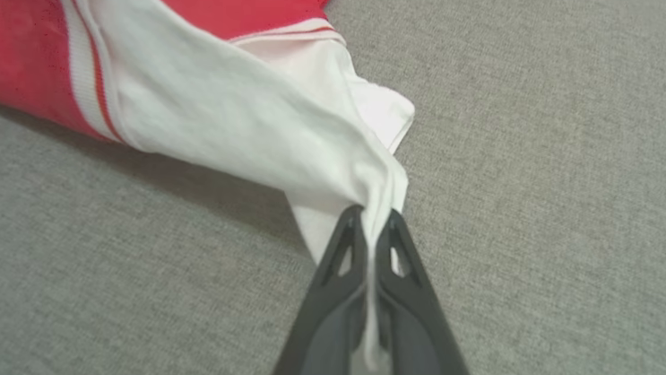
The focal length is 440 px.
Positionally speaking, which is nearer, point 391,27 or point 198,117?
point 198,117

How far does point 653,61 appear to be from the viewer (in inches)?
8.69

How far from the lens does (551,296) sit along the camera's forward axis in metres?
0.15

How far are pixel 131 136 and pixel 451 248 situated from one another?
11.4 centimetres

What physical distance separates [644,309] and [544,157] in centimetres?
6.7

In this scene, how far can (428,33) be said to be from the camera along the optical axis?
0.22 metres

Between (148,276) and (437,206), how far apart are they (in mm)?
104

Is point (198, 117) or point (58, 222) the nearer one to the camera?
point (198, 117)

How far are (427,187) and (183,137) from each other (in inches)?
3.50

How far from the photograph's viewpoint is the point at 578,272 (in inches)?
6.01

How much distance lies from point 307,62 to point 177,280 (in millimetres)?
91

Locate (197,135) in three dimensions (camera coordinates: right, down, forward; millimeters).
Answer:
(-41, -16, 137)

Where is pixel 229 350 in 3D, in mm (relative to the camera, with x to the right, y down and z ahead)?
(-32, 50, 138)

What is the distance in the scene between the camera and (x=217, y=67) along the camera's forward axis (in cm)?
13.0

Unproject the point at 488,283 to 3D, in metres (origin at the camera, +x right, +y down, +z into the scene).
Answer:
(0.054, 0.033, 0.149)

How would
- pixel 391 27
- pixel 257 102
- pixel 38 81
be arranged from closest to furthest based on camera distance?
pixel 257 102, pixel 38 81, pixel 391 27

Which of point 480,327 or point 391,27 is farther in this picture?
point 391,27

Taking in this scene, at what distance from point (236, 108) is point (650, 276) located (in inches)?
6.12

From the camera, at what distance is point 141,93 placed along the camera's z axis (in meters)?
0.14

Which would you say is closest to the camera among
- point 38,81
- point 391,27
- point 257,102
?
point 257,102

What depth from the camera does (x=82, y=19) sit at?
0.14m

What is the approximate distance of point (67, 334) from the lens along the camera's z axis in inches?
5.51

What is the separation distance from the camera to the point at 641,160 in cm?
18.1
